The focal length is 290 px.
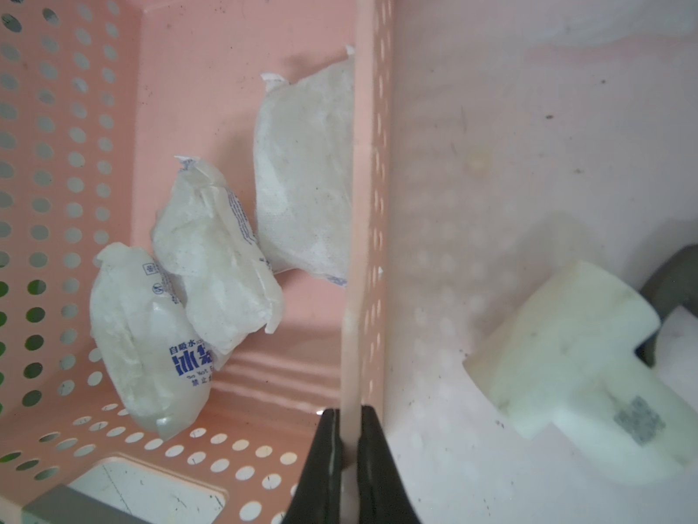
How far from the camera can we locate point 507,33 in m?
0.144

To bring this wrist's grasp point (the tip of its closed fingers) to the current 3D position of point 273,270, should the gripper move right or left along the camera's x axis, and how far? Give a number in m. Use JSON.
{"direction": "left", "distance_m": 0.040}

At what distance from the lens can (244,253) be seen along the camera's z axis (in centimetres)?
14.2

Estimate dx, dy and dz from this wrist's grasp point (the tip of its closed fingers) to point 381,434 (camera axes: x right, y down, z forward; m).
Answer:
(0.010, -0.004, -0.013)

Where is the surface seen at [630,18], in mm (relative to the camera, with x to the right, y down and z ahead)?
(125, -100, 129)

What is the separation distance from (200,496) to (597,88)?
1.020ft

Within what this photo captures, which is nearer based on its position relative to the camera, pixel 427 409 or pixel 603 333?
pixel 603 333

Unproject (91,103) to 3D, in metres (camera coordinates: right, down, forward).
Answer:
(-0.171, -0.098, 0.190)

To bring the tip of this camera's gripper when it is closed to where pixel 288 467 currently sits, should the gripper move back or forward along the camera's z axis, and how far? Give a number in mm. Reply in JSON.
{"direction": "forward", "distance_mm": 52}

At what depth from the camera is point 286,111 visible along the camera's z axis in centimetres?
13.7

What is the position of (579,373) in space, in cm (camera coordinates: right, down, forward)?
(8.0, 3.6, 10.3)

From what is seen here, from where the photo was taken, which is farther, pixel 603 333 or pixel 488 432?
pixel 488 432

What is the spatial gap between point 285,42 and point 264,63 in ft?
0.058

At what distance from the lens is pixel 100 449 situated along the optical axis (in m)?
0.155

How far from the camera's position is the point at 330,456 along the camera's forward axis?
0.074 metres

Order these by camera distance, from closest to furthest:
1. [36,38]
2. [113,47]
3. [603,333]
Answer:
[603,333]
[36,38]
[113,47]

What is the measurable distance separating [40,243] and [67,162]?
0.050 m

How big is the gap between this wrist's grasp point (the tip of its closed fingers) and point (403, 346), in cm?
6.7

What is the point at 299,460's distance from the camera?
15.3 centimetres

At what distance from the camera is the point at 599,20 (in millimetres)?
132

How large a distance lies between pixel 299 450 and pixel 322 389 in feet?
0.100

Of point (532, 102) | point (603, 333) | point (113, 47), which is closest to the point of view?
point (603, 333)

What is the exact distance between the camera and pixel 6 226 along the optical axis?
0.159 m

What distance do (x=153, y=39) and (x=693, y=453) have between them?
1.142ft

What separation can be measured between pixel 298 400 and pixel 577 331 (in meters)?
0.140

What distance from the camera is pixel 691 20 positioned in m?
0.123

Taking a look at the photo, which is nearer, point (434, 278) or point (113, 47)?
point (434, 278)
